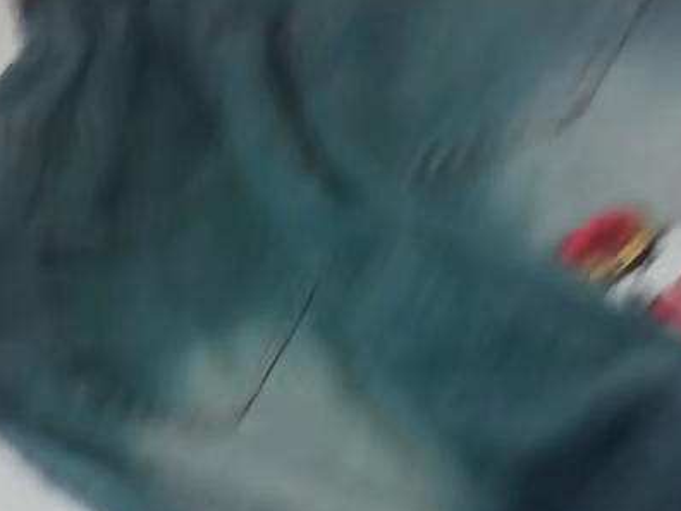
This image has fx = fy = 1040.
**Question:** Tell me how far it is between the point at x=310, y=400 and the point at x=351, y=346. In mm, please. Just the number.
**Answer:** 23

**Question:** Tell me how far it is between the point at x=351, y=475 and the point at x=276, y=381. In mm, please. Just the number.
**Answer:** 54

**Question:** Tell me how far it is between the point at x=411, y=427 and the point at x=358, y=427. In mm, please. Just the number.
**Answer:** 19

**Question:** In this picture, how far from the camera is the point at x=351, y=475 (mm)? Just the number.
**Answer:** 322

**Question:** Distance of the point at x=411, y=427 from the lens (mm)? Just the number.
**Answer:** 323

**Question:** distance camera the point at x=341, y=358
In mm, please. Just the number.
**Answer:** 354

**Question:** What depth would a depth sensor at the camera report for the point at x=358, y=427 (mm)? Just the number.
**Answer:** 333

